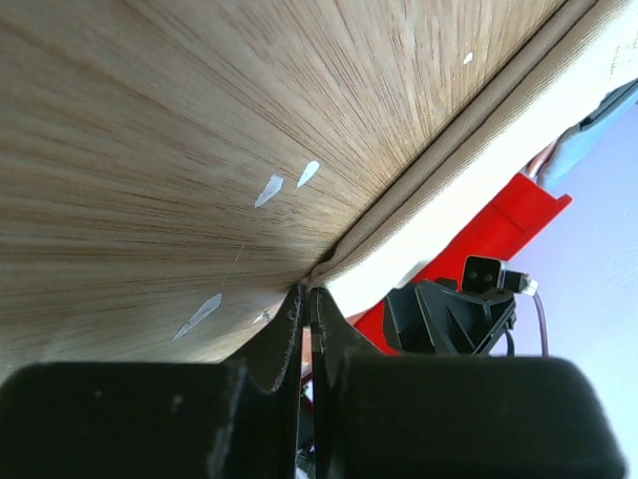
Operator: Figure out the depth difference between pixel 237,317 and the closer pixel 569,439
[millimeters] Format: JSON
Robot: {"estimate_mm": 96}
Operator: Find the depth of pixel 390,129. [millimeters] Format: JSON
Robot: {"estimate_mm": 101}
Operator: From this vantage point, how far off is pixel 590,271? [millimeters] Format: JSON
Robot: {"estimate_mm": 762}
Operator: distance from camera to pixel 294,163? [millimeters] Format: JSON
Robot: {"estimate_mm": 77}
Operator: How far is it from pixel 569,439 over to pixel 555,75? [millimeters] Format: JSON
Robot: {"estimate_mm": 131}
